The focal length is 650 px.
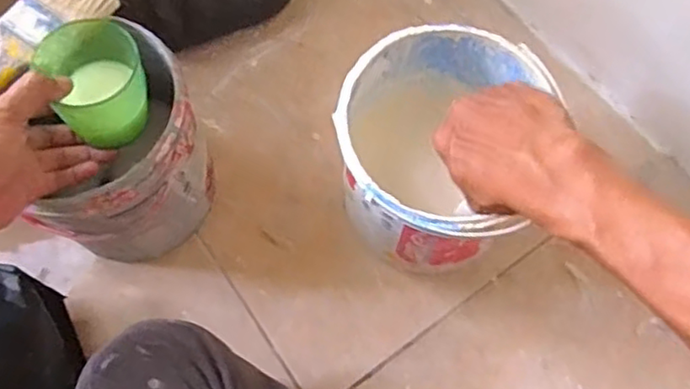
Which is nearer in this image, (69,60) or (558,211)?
(558,211)

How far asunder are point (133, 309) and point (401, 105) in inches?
13.17

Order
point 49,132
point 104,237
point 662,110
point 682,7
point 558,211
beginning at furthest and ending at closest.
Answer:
point 662,110 → point 682,7 → point 104,237 → point 49,132 → point 558,211

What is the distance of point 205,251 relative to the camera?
66.8 cm

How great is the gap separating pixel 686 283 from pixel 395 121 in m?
0.346

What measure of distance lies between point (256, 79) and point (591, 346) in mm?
447

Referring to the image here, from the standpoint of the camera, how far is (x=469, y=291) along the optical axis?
65.8cm

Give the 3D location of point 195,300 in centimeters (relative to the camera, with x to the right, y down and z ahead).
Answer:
(-15.2, 10.8, 65.3)

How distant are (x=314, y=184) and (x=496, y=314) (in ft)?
0.748

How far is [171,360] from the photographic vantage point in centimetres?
46.1

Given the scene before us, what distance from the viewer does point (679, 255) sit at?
1.047ft

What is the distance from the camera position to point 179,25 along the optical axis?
69.1cm

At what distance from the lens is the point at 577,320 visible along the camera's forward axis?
64.5 cm

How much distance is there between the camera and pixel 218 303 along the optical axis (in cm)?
65.4

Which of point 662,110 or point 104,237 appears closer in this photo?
point 104,237

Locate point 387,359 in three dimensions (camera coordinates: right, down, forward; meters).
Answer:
(0.042, 0.160, 0.634)

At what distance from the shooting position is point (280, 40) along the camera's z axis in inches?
29.50

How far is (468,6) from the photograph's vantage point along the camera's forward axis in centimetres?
76.1

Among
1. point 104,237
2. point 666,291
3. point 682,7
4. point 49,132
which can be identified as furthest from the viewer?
point 682,7

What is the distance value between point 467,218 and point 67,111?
0.309 meters

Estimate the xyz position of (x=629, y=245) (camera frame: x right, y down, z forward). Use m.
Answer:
(0.144, 0.026, 0.332)

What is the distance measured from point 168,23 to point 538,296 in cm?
47.8

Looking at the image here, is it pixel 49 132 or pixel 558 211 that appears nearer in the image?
pixel 558 211
